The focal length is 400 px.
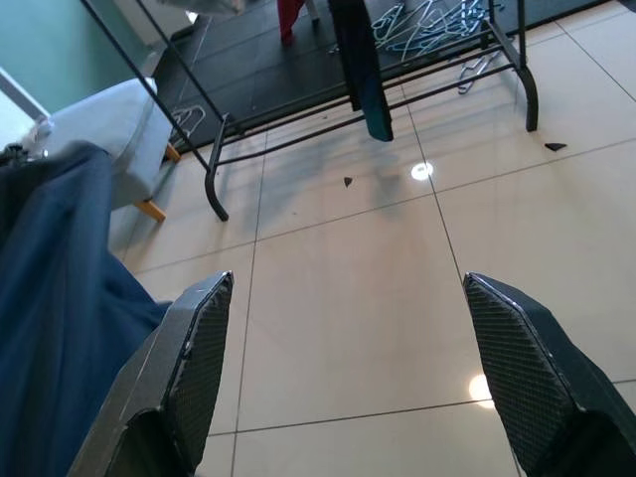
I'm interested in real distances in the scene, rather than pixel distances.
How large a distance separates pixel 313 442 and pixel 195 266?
59.8 cm

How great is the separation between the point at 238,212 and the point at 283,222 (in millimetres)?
180

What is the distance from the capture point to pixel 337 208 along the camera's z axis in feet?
3.69

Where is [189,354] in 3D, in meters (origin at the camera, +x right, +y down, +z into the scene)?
(-0.024, 0.023, 0.075)

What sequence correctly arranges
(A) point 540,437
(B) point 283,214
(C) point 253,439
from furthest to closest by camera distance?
(B) point 283,214
(C) point 253,439
(A) point 540,437

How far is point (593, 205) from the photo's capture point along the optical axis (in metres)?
0.89

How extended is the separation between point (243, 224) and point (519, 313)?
3.794ft

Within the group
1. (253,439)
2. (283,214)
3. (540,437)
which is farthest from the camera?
(283,214)

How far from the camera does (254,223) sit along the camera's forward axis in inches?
47.03

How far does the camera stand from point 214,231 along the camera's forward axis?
4.056 ft

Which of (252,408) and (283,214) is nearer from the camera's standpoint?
(252,408)

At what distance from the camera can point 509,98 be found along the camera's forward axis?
117.1 centimetres

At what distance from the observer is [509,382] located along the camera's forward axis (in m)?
0.09

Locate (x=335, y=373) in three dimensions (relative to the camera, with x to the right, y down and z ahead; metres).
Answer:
(0.036, 0.301, 0.864)

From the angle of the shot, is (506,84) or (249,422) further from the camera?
(506,84)

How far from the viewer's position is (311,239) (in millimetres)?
1087

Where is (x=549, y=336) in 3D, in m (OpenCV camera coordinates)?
(0.043, 0.020, 0.076)

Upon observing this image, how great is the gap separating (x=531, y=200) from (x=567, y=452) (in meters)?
1.00

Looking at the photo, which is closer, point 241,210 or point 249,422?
point 249,422

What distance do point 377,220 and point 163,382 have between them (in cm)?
101.3

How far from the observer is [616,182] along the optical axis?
0.89 meters

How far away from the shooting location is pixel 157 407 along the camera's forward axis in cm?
6.4

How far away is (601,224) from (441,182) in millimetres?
367
